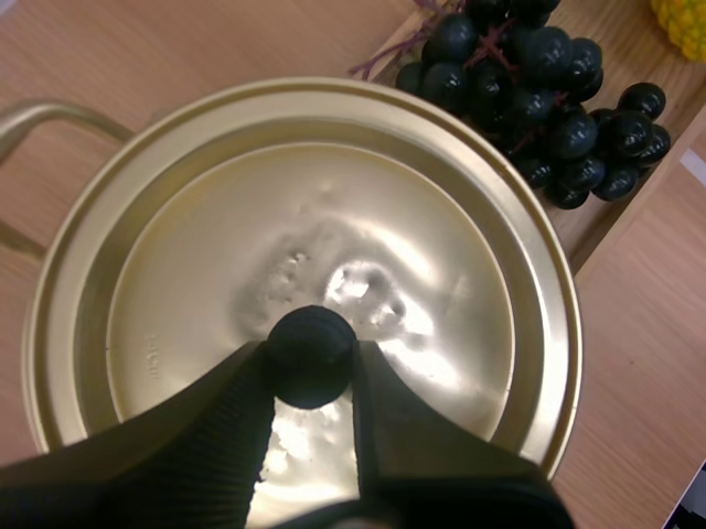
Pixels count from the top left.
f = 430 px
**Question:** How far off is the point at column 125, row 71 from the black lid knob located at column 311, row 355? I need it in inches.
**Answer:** 7.1

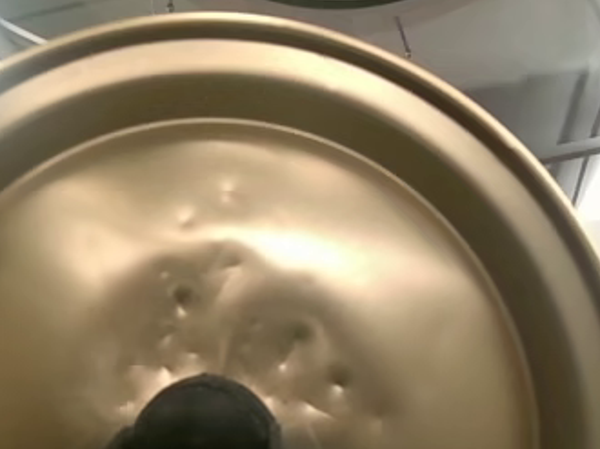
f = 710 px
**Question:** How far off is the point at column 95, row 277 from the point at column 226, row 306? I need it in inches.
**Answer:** 1.1

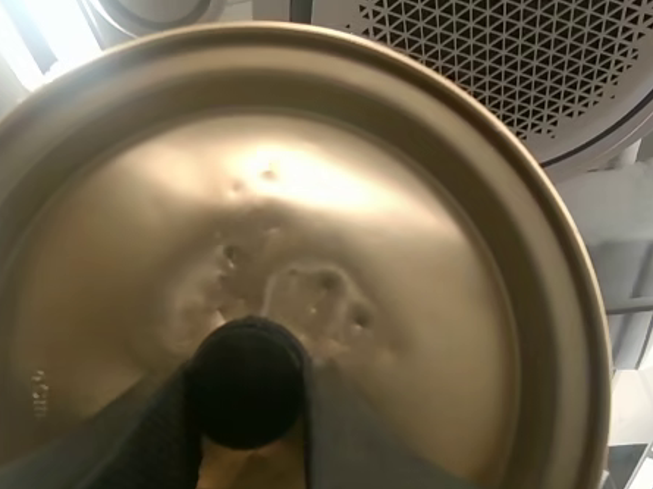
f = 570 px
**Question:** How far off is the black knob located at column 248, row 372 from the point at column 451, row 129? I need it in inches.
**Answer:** 3.0

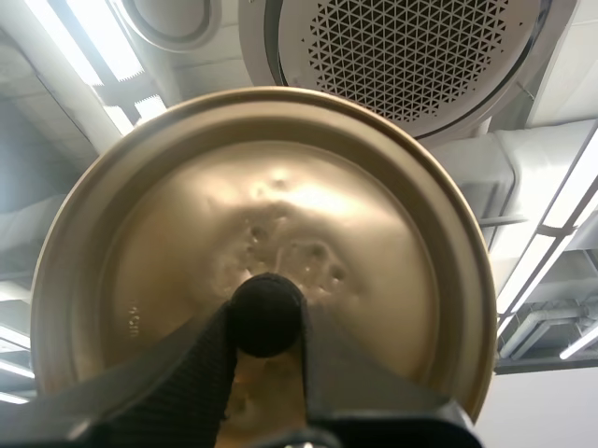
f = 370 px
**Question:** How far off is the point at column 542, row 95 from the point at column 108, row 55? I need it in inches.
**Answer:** 72.2

